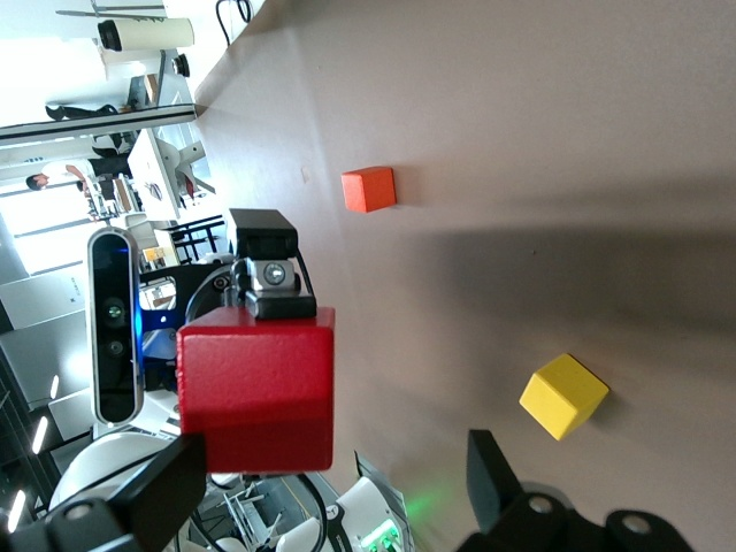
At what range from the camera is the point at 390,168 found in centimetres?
56.0

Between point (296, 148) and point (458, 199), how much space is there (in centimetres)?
40.4

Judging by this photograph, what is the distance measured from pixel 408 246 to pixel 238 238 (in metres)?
0.410

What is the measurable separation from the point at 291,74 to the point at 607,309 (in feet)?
1.931

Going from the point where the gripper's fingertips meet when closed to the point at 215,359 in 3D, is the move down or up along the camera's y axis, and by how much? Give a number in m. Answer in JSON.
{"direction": "up", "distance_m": 0.033}

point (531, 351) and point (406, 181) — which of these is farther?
point (406, 181)

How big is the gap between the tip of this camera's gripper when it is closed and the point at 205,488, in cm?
4.9

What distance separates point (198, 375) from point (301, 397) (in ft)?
0.113

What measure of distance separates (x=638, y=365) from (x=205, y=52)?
1.105 meters

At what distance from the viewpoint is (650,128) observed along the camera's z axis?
0.300 metres

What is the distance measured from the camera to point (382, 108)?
543mm

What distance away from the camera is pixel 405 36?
0.473 meters

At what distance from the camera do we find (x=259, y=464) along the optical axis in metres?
0.149

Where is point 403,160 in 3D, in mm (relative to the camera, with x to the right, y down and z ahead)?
(39, -142, 538)

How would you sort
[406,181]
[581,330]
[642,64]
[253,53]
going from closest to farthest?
[642,64], [581,330], [406,181], [253,53]

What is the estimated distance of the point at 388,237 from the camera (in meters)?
0.619

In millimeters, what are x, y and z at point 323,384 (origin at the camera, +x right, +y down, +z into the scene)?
(-16, 35, 147)

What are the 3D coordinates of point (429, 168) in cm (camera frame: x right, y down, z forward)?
(6.6, -12.4, 50.3)

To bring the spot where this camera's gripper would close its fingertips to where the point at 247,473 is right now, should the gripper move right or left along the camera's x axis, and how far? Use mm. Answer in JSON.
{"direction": "left", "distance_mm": 31}

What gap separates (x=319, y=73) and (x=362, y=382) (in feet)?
1.778

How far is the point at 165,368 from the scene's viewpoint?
0.339 metres

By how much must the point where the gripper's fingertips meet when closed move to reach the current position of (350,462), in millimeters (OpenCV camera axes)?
(-39, 385, 901)

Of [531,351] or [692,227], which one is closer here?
[692,227]

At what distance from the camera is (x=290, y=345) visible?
0.147 metres

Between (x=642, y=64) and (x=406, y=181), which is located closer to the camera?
(x=642, y=64)

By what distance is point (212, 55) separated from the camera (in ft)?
3.316

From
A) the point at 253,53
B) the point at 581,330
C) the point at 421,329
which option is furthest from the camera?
the point at 253,53
